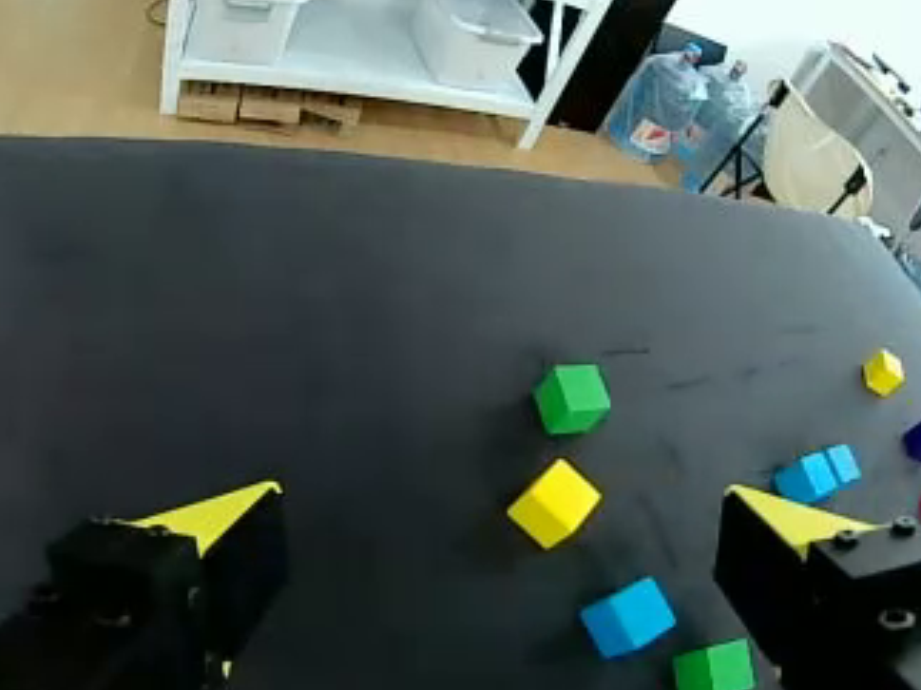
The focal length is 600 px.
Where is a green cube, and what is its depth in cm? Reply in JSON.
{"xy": [571, 397], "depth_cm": 32.9}
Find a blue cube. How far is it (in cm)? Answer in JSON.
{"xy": [634, 617], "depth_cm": 25.1}
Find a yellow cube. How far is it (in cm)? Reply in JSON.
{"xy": [560, 497], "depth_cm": 28.2}
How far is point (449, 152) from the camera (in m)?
1.754
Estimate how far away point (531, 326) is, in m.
0.394
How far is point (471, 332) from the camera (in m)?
0.370
